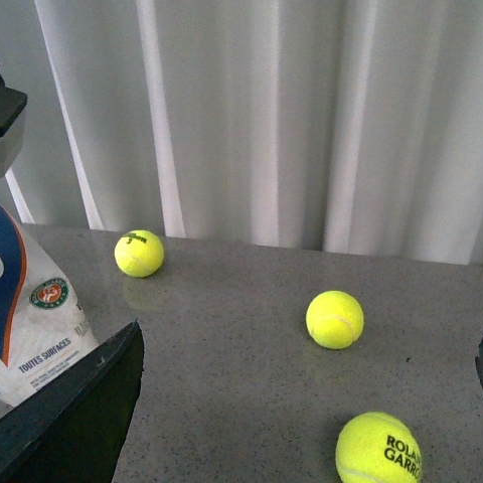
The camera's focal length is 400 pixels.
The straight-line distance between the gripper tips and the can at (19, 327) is 21 cm.
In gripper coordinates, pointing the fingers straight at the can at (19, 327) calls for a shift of 16 cm to the left and 9 cm down.
